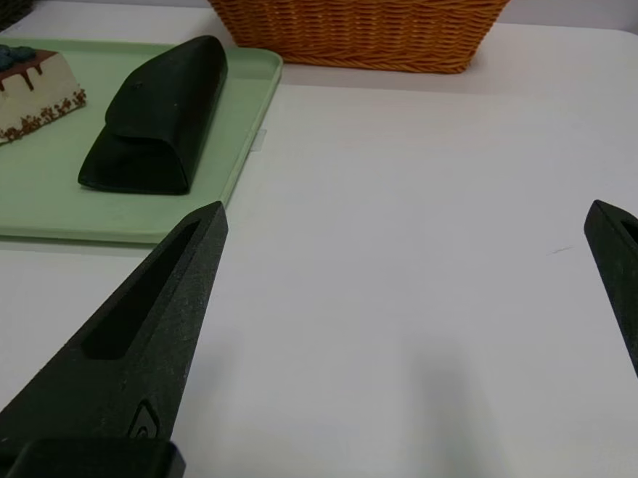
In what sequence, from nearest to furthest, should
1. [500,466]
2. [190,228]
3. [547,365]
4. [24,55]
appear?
[190,228]
[500,466]
[547,365]
[24,55]

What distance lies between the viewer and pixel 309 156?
0.336m

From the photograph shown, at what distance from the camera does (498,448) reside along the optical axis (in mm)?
179

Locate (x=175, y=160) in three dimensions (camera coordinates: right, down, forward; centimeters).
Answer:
(-8.5, -4.7, 29.1)

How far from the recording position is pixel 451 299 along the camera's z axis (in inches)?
9.27

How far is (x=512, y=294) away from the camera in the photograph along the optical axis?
9.31 inches

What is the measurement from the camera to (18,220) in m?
0.286

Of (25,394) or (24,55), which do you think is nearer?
(25,394)

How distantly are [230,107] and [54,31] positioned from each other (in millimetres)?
281

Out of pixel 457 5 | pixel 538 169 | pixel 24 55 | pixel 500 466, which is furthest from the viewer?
pixel 457 5

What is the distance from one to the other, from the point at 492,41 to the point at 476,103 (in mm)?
161

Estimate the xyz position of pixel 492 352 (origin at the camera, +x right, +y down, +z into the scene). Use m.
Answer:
(0.080, 0.053, 0.211)

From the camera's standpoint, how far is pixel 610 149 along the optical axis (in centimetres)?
33.9

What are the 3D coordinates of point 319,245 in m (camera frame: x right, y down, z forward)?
(0.001, 0.004, 0.267)

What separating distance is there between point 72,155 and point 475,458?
1.025ft

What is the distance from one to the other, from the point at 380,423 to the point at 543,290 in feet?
0.377

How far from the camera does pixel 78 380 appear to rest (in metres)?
0.072

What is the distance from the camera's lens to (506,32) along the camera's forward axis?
53.0cm

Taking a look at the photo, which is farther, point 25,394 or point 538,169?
point 538,169

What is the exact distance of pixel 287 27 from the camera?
1.398 ft

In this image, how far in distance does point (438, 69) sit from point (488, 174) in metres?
0.168

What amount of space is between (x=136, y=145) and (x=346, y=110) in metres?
0.170

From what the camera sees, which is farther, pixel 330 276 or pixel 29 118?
pixel 29 118
